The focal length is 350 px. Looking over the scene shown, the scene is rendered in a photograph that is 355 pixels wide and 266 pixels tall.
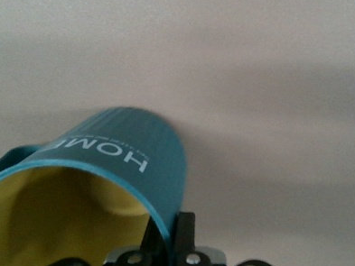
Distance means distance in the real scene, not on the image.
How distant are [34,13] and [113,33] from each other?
0.162ft

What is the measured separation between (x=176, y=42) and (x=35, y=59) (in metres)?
0.088

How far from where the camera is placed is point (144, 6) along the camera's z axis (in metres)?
0.199

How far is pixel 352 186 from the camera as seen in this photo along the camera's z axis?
22.0 centimetres

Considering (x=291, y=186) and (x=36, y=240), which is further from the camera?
(x=291, y=186)

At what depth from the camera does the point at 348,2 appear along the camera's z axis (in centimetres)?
18.4

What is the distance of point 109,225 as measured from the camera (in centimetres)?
22.3

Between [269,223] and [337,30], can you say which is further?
[269,223]

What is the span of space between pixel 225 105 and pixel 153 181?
0.283 feet

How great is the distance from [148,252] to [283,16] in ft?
0.473

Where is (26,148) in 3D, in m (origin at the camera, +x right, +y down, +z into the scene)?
(-0.097, 0.010, 0.232)

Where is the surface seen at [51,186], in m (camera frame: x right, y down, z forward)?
(-0.070, 0.030, 0.201)

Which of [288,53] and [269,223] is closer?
[288,53]

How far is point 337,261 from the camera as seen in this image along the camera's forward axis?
238 millimetres

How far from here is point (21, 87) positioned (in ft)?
0.736

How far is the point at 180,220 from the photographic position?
0.152 meters

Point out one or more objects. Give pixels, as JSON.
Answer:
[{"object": "cup", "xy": [101, 178]}]

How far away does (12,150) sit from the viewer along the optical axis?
0.758 feet
